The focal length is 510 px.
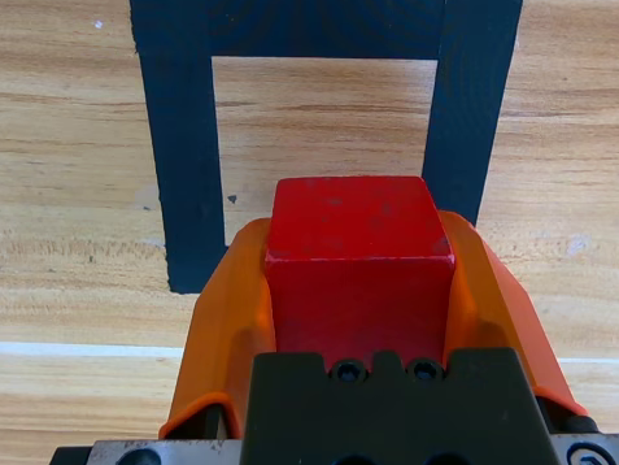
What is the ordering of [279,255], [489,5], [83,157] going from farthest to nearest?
[83,157] > [489,5] > [279,255]

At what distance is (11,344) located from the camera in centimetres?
19.8

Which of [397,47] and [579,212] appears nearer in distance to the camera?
[397,47]

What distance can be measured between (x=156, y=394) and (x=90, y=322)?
4.2 centimetres

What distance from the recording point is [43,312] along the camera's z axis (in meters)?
0.189

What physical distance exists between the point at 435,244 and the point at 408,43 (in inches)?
2.35

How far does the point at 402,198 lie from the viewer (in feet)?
0.404

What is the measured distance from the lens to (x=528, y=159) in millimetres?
151

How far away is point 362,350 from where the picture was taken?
119mm

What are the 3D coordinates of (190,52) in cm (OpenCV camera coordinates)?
(-3.3, -4.9, 13.8)

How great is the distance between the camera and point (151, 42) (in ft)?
0.447

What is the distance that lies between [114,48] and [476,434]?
0.128m

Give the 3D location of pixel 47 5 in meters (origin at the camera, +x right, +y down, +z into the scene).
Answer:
(-0.069, -0.060, 0.132)

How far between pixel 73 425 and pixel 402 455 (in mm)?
200

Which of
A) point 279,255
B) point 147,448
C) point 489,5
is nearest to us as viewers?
point 147,448

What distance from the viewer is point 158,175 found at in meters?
0.158

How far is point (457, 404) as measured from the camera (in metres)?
0.072

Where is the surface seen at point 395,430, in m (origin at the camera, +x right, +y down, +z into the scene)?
(0.011, 0.026, 0.069)

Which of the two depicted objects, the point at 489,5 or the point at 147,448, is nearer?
the point at 147,448

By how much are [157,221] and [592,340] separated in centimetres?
16.3

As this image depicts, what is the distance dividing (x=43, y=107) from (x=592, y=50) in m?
0.155

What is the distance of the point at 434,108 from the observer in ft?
0.472

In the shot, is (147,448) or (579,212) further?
(579,212)
